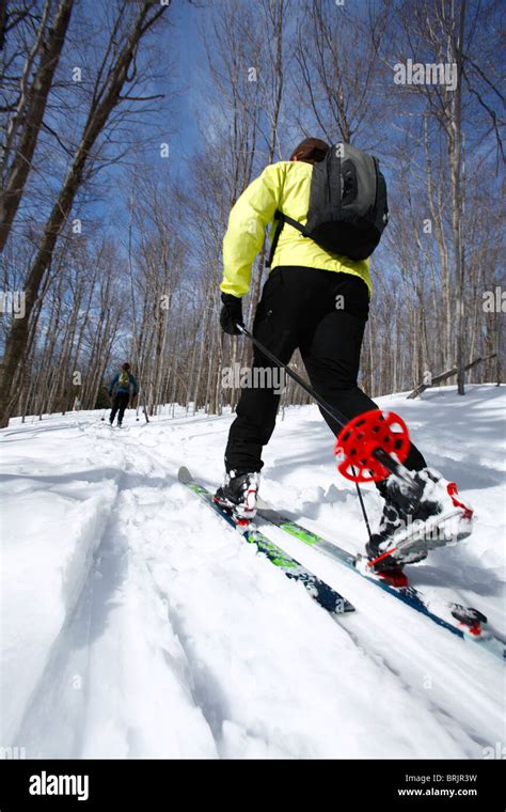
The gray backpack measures 0.3 meters across.
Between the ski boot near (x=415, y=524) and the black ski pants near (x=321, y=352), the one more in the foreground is the ski boot.
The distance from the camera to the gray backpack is 1.7 meters.
